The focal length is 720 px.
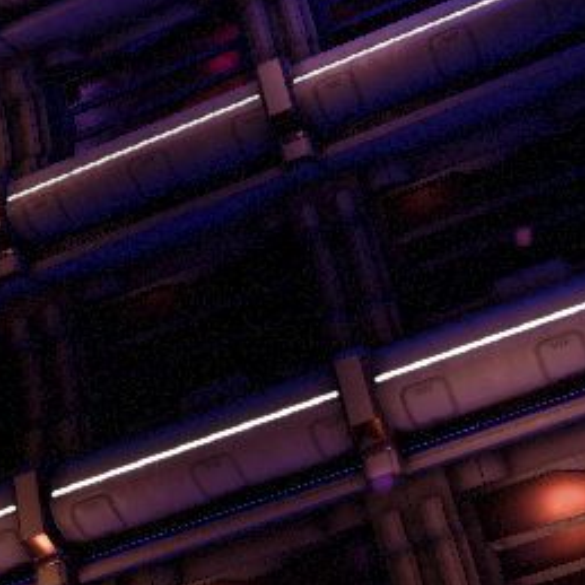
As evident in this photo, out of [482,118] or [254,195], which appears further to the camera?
[254,195]

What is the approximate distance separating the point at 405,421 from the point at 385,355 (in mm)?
899

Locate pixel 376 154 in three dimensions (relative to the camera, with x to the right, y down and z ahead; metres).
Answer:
(1.34, -2.05, 11.00)

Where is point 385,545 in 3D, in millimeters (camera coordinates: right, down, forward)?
(1263, 3369, 9382)

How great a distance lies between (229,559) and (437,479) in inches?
131

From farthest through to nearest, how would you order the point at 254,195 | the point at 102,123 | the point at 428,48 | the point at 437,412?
the point at 102,123 → the point at 254,195 → the point at 428,48 → the point at 437,412

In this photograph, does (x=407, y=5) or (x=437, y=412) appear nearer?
(x=437, y=412)

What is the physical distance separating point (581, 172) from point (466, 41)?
8.15 feet

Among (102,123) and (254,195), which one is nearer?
(254,195)

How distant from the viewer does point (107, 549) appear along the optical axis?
10676 millimetres

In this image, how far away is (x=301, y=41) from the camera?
12329 millimetres

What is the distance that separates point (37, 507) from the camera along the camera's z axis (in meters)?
10.7

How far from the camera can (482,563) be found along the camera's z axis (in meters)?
9.10

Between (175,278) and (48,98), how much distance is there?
4487 millimetres

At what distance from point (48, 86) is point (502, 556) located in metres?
11.4

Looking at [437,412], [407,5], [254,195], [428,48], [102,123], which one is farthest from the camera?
[102,123]

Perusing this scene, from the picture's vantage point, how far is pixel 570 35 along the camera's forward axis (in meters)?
9.93

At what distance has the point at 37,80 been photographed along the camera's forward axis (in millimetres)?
14399

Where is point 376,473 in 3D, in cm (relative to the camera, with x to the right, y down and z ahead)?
(109, 228, 897)

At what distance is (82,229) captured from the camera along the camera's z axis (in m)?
12.4

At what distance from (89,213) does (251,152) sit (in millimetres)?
2724

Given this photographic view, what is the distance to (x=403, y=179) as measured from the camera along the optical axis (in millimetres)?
11087

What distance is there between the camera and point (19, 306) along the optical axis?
13011mm
